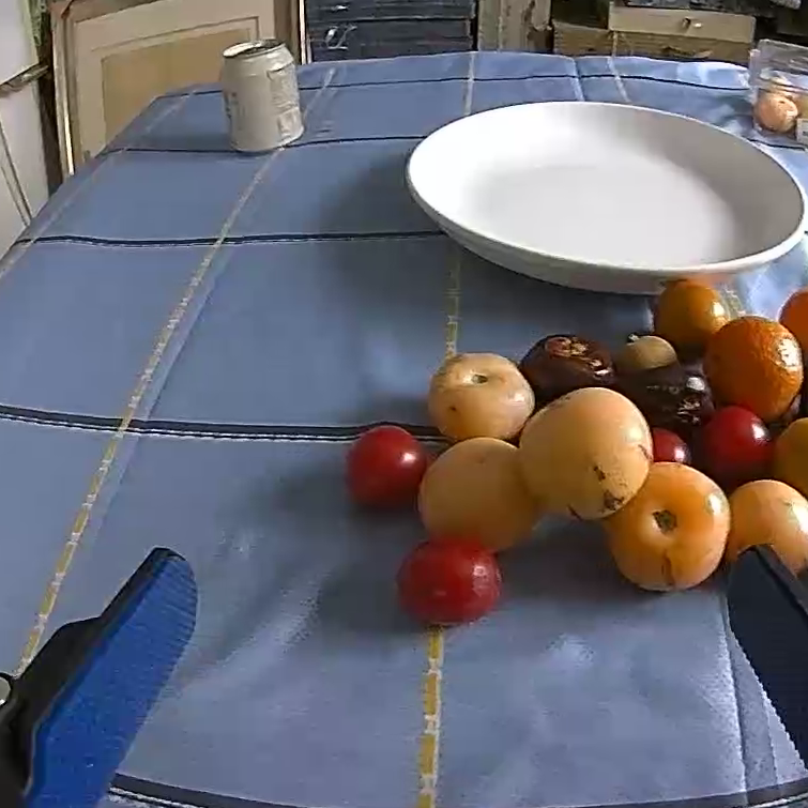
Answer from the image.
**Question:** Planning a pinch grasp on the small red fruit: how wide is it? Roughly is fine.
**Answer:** The real width of the small red fruit is roughly 3 cm.

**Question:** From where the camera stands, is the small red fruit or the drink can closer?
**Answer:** In the depth comparison of the small red fruit and the drink can, the closer one is the small red fruit.

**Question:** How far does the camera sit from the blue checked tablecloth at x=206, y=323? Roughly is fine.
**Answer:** From the viewpoint of this photo, the blue checked tablecloth is 34 cm away.

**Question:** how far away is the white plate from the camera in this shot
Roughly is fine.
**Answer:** From the viewpoint of this photo, the white plate is 43 cm away.

